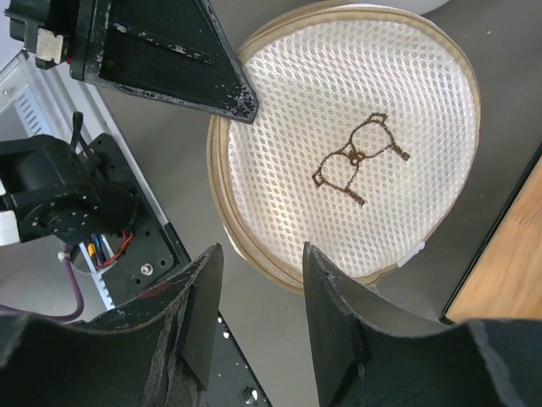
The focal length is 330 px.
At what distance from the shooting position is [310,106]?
0.599 ft

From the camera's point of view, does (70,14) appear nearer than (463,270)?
Yes

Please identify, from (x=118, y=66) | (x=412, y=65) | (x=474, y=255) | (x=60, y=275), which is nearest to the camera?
(x=118, y=66)

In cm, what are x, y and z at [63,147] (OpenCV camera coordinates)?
(-19.4, -5.5, 30.8)

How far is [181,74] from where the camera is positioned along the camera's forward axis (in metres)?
0.152

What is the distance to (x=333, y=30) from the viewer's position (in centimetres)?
16.7

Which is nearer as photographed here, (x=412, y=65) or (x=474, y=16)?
(x=412, y=65)

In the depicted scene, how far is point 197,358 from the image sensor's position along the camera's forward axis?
9.5cm

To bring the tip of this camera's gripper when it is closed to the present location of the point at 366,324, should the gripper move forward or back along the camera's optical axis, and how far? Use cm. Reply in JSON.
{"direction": "back", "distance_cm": 8.3}

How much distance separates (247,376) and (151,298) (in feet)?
0.990

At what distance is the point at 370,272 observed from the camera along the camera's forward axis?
0.212 meters

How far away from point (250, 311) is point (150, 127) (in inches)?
9.97

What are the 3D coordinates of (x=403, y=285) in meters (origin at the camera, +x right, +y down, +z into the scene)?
(0.124, 0.074, 0.309)

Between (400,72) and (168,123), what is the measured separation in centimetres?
29.8

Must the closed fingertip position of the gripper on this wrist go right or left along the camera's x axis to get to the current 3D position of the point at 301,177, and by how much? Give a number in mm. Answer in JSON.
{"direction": "right", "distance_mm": 21}

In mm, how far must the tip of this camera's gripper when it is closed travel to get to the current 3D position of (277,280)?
66

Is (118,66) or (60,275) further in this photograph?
(60,275)

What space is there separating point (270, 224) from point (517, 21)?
301mm

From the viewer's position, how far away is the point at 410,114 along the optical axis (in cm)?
19.0

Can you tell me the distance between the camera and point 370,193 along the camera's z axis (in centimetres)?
20.3

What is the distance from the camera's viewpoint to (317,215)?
0.202 metres

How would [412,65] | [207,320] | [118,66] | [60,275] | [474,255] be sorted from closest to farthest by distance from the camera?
[207,320], [118,66], [412,65], [474,255], [60,275]

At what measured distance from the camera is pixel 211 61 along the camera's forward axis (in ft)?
0.507

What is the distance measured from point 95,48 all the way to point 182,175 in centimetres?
26.9

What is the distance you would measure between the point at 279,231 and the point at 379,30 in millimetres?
121

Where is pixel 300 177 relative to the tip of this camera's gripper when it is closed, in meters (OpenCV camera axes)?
(0.021, -0.037, 0.046)

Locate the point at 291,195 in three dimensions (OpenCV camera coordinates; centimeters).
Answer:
(1.2, -0.6, 19.7)
